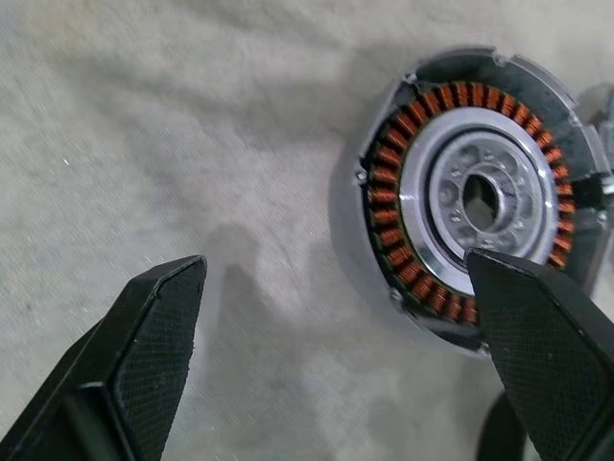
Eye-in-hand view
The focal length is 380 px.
Input: Depth reading at the point at 169,144? In centimetres, please. Return JSON.
Output: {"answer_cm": 11.7}
Input: How far would I have to move to get from the point at 162,421 to the point at 491,121 in a straight line? In centimetres, please. Return JSON.
Output: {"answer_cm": 13.8}
Input: I need to know if the point at 77,197 is closer than 5cm to the camera. Return JSON.
Output: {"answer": false}
Input: Where along the depth axis is the point at 491,121, counting from the camera? In centimetres, please. Return JSON.
Output: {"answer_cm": 13.6}
Input: The point at 162,421 or the point at 94,180: which one is farther away from the camera? Return JSON.
Output: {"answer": "point at 94,180"}
